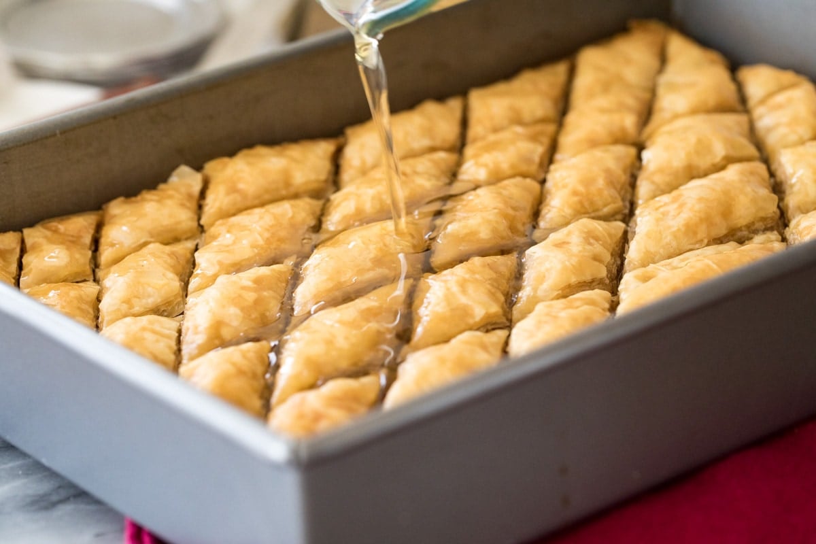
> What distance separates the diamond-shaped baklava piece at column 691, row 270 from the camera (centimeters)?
That's 48.1 cm.
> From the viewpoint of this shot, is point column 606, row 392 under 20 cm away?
No.
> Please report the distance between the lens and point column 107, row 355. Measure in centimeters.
I'd say 41.3 cm.
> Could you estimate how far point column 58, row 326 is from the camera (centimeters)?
I'd say 42.4 cm.
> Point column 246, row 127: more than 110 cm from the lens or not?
No.
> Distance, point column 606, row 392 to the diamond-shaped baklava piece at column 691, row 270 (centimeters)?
Roughly 7.5 cm.
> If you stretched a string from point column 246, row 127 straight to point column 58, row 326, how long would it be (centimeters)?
About 16.6 cm apart.
